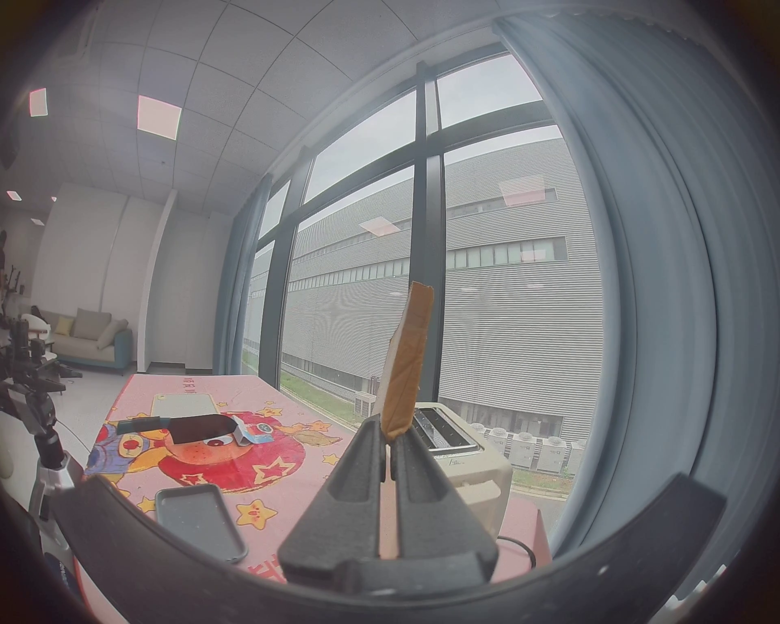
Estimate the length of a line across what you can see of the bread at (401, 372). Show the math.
Actual size ≈ 7.2 cm
Edge pixels: (388, 442), (419, 282)
Apparent size = sqrt((419 - 388)^2 + (442 - 282)^2) = 163 px
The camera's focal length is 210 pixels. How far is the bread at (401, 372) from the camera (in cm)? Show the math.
Distance = focal length * actual size / apparent size = 210 * 7.2 / 163 = 9.3 cm
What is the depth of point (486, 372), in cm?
63.6
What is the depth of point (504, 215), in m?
0.649
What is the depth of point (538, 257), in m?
0.570
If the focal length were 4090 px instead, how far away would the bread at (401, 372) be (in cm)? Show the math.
Distance = focal length * actual size / apparent size = 4090 * 7.2 / 163 = 180.7 cm
